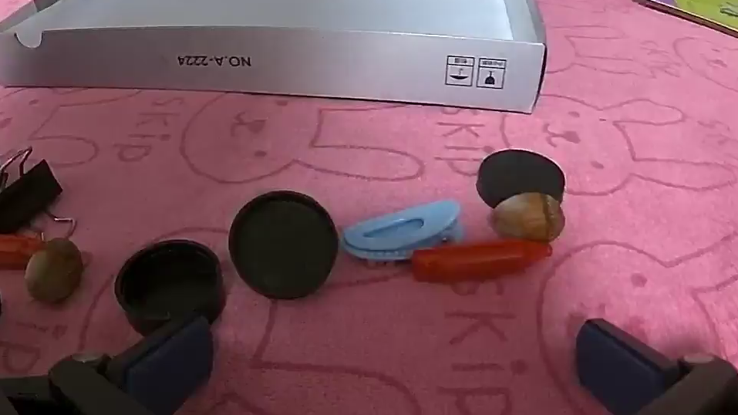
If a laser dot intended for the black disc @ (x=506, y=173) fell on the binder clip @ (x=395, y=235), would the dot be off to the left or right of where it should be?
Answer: left
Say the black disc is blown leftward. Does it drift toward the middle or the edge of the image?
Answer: the middle
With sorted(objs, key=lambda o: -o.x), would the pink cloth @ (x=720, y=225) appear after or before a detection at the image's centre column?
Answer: before
